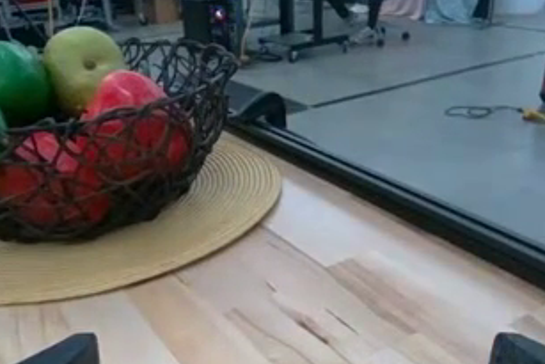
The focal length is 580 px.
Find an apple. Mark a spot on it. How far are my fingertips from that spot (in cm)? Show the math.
Where the fingertips would meet: pixel (296, 358), depth: about 10.9 cm
Apple: pixel (80, 54), depth: about 49.7 cm
Ahead = object depth - fingertip depth = 49.7 - 10.9 = 38.8 cm
Right of the fingertips: about -14.9 cm
Down from the fingertips: about -19.7 cm
Distance = sqrt(ahead^2 + right^2 + down^2) = sqrt(38.8^2 + (-14.9)^2 + (-19.7)^2) = 46.0 cm
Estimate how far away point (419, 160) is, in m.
2.700
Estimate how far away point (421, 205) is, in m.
0.424
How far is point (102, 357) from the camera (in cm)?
31.3
